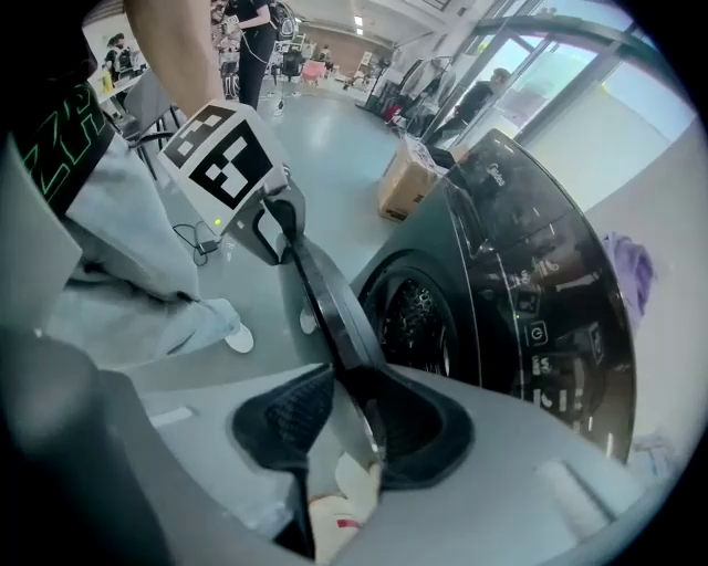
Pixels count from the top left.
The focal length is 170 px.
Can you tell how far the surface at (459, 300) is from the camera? The camera is 19 cm from the surface at (459, 300).
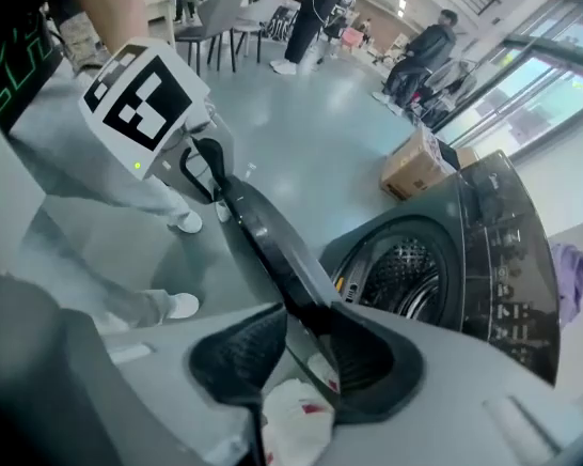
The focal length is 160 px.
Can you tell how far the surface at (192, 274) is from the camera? The camera is 70 cm from the surface at (192, 274).
